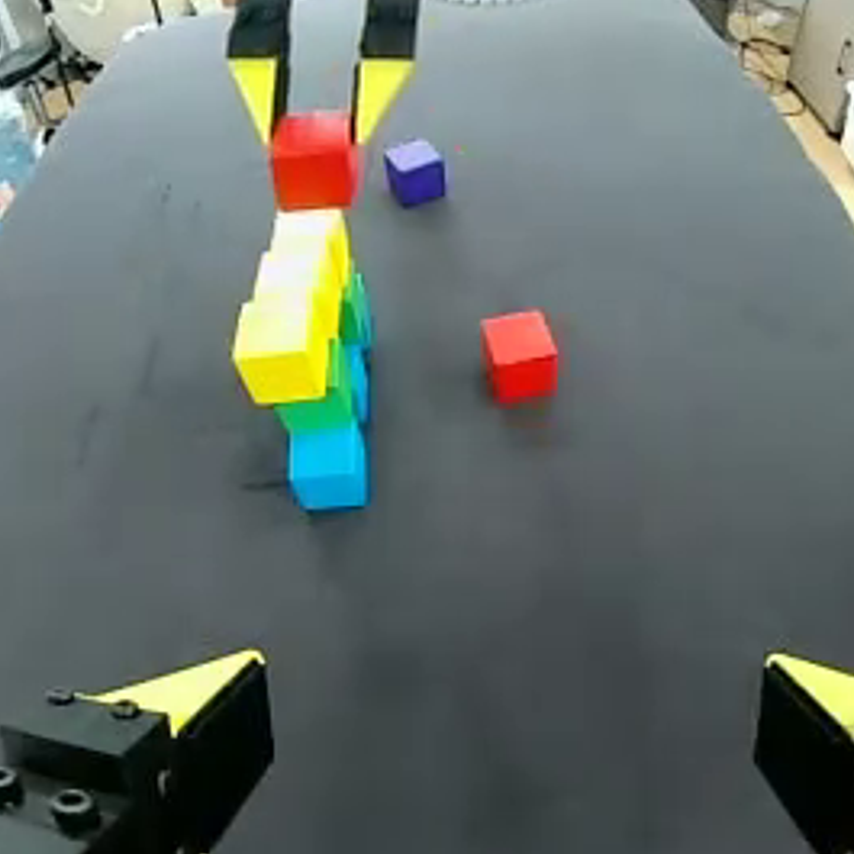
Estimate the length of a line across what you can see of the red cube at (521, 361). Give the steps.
Actual span ~ 4.3 cm
Edge pixels: (514, 313), (528, 398)
Span in the image = sqrt((528 - 514)**2 + (398 - 313)**2) = 86 px
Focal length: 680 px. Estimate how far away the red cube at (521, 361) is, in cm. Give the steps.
Distance = focal length * actual span / span in the image = 680 * 4.3 / 86 = 34.0 cm
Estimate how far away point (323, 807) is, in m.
0.234
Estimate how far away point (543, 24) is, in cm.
61.0
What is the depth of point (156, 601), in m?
0.282
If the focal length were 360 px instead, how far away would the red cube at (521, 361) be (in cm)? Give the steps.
Distance = focal length * actual span / span in the image = 360 * 4.3 / 86 = 18.0 cm
